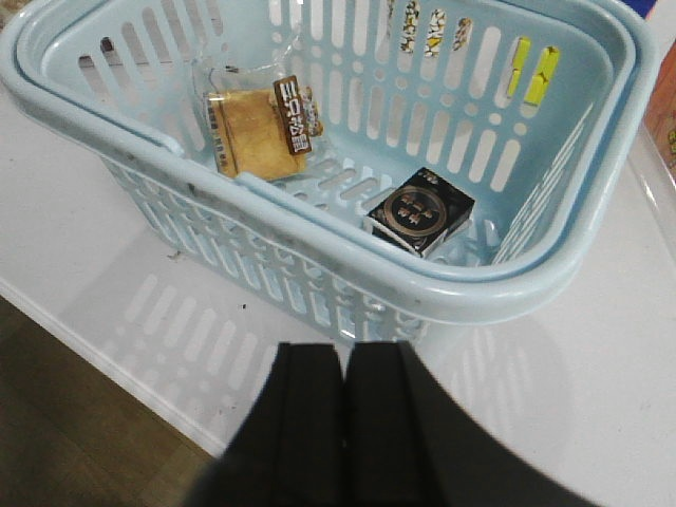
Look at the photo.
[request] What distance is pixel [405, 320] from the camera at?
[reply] Approximately 27.4 cm
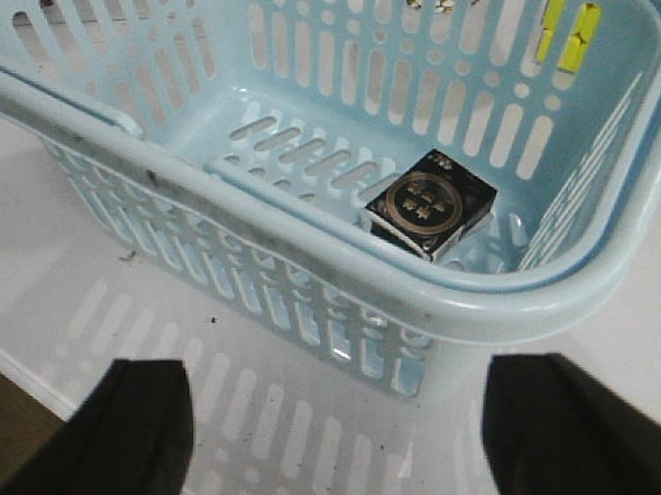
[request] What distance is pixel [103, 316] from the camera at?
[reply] Approximately 40.1 cm
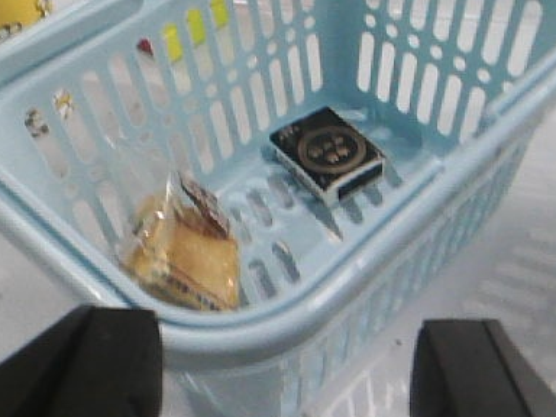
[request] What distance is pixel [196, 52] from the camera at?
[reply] Approximately 45.3 cm
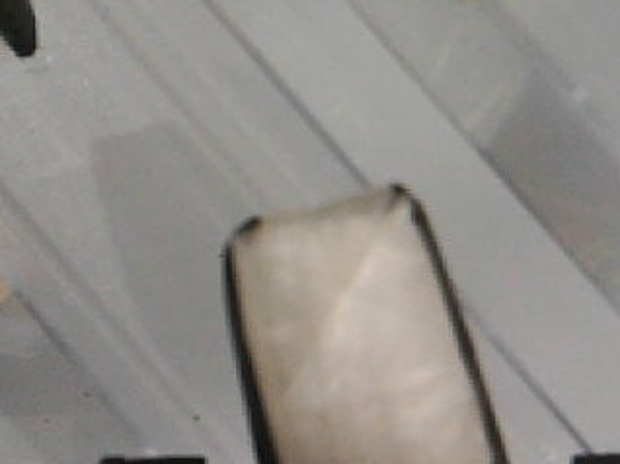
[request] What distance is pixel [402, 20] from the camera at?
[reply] Approximately 13.7 cm
